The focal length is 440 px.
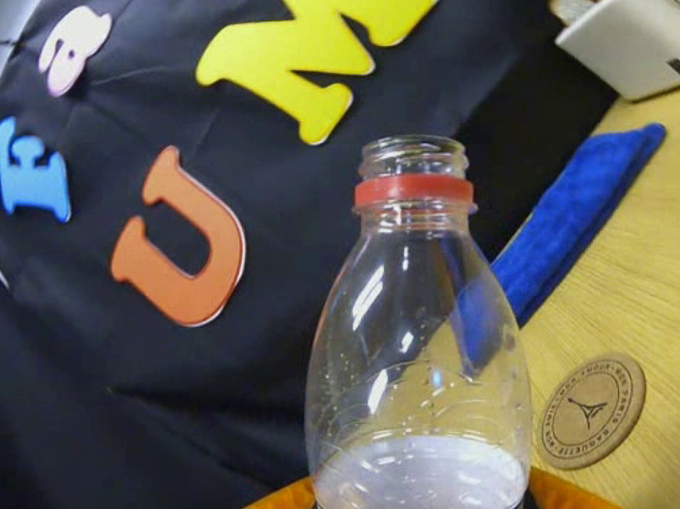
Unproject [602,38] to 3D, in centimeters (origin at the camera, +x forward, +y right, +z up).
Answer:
(38.7, 29.1, 30.8)

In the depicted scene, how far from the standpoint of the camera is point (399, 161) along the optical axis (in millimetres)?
94

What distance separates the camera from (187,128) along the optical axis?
68.2 centimetres

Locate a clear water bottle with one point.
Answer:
(421, 393)

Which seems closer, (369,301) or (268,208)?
(369,301)

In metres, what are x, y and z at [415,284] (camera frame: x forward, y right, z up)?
(0.088, 0.016, -0.007)

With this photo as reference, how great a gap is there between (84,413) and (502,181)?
882 mm

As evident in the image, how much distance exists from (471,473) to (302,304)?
601 millimetres

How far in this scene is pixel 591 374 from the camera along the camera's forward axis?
0.841 ft

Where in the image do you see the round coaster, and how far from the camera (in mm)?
(591, 411), 230 mm

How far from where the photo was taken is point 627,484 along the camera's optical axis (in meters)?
0.159

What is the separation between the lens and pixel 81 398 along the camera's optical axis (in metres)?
0.718

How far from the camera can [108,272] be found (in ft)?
2.558

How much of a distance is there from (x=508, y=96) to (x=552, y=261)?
29.2 cm

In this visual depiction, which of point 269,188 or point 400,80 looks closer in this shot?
point 400,80

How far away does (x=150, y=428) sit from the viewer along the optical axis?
0.730m

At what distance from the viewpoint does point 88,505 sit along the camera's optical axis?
561 mm

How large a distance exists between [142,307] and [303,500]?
29.66 inches

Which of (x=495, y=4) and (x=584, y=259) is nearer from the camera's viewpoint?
(x=584, y=259)
